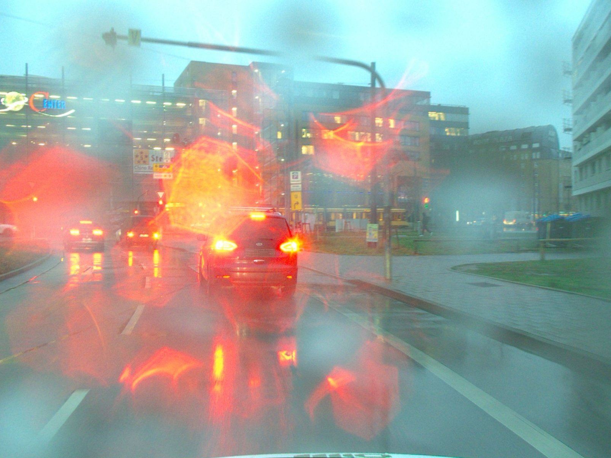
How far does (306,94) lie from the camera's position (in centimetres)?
3022

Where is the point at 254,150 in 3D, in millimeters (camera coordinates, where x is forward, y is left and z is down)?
(30569, 2536, -3702)

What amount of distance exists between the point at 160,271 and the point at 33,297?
1610 inches

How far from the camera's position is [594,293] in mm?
11449

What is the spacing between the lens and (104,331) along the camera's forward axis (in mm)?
8622

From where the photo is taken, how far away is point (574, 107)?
6751 cm

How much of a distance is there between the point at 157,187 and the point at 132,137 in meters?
4.47

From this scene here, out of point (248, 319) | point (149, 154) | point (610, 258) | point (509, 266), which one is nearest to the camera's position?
point (248, 319)

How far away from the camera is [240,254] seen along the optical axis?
38.9 feet

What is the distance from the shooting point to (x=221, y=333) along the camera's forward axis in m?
11.8

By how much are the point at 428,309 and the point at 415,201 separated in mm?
55654

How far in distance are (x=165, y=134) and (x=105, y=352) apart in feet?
153

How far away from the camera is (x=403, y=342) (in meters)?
8.03

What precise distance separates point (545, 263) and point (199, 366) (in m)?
11.3

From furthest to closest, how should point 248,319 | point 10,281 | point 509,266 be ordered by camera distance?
point 509,266 > point 10,281 > point 248,319

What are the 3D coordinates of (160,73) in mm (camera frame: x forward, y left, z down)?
(15097, 3550, -3618)

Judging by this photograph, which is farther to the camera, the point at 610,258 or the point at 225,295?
the point at 610,258

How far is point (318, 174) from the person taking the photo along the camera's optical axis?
101 ft

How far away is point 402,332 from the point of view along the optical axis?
9298 millimetres

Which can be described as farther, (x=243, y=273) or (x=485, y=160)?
(x=485, y=160)

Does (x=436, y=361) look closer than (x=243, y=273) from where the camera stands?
Yes

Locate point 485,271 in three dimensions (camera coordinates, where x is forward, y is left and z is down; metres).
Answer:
(16.54, -4.85, 1.09)

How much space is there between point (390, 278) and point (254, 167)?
1611 centimetres
